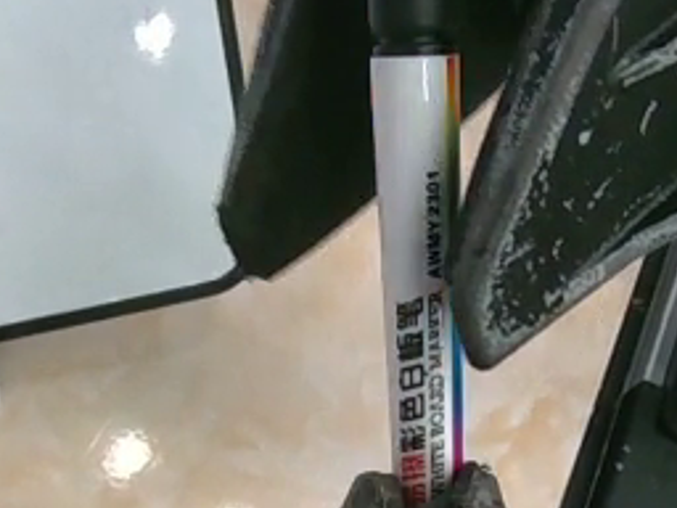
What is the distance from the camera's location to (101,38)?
1.215 feet

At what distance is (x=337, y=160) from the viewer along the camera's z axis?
14.8 cm

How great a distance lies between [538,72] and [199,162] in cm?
28.4

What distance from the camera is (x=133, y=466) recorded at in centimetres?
39.4

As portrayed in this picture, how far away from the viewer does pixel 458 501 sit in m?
0.124

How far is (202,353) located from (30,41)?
135 mm

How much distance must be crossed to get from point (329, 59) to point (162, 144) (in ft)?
0.812

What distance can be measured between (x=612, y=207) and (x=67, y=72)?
272 mm

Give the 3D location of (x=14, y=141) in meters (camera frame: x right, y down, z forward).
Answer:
(-0.107, -0.036, 0.361)

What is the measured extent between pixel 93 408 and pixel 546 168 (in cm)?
31.1

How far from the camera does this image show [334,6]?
0.465 ft

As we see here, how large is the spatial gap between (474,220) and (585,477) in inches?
14.64

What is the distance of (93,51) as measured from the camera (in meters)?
0.369

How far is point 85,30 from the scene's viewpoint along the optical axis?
1.206 feet

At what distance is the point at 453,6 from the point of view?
0.123m

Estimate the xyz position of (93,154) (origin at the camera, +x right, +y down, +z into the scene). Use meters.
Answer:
(-0.084, -0.033, 0.372)

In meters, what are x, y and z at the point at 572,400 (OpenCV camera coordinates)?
(0.109, 0.069, 0.472)

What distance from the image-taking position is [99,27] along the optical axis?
370 millimetres
